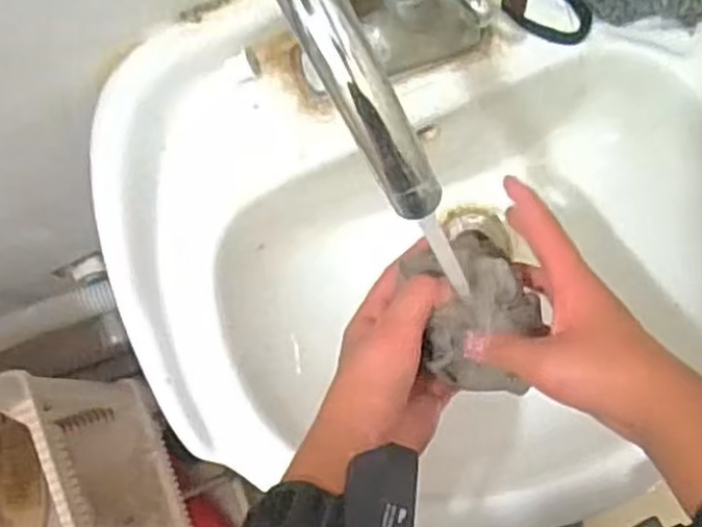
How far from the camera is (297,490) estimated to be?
0.40m

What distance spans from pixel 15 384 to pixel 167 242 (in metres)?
0.29

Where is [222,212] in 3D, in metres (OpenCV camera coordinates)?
(-0.086, -0.031, 0.592)

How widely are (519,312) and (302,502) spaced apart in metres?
0.17

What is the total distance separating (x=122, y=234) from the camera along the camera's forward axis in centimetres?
57.4

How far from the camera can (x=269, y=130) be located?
592mm

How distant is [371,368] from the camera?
0.45 metres

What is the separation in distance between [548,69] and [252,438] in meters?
0.32

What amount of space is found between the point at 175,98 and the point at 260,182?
0.08 m

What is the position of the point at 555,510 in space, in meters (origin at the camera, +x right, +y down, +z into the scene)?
(0.136, 0.164, 0.514)

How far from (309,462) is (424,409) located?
8.8 centimetres

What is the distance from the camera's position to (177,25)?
1.883ft

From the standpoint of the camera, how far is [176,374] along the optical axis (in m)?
0.57

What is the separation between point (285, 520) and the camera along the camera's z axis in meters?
0.39

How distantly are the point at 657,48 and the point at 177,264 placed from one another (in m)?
0.36

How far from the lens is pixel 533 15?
56.9 centimetres

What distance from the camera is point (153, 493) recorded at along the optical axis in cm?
98.6

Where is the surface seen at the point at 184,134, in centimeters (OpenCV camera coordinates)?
(-11.0, -8.3, 59.7)

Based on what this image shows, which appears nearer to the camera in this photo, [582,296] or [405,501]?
[405,501]
